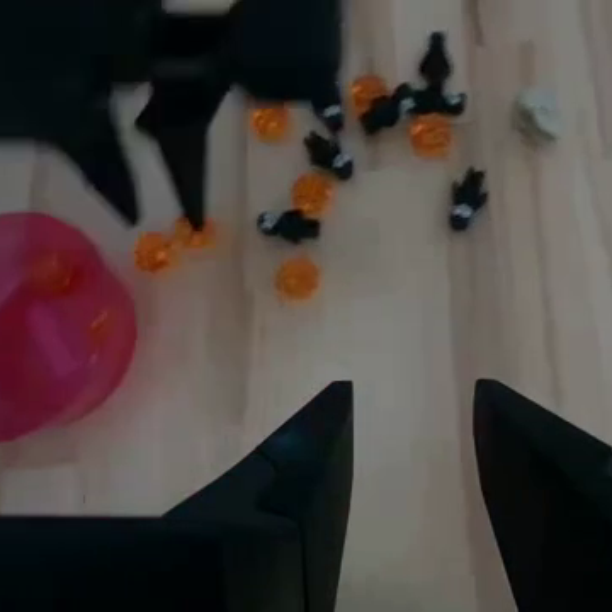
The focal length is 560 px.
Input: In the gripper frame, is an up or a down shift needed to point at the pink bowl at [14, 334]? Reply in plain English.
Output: Go down.
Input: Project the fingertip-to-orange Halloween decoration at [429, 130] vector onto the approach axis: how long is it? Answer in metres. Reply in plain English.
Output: Around 0.240m forward.
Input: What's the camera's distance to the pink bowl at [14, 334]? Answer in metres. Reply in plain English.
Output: 0.317m, roughly.
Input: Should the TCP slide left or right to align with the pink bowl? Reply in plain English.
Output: I'd say left.
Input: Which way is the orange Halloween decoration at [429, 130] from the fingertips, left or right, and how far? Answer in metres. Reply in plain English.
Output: For the orange Halloween decoration at [429, 130]: 0.030m right.
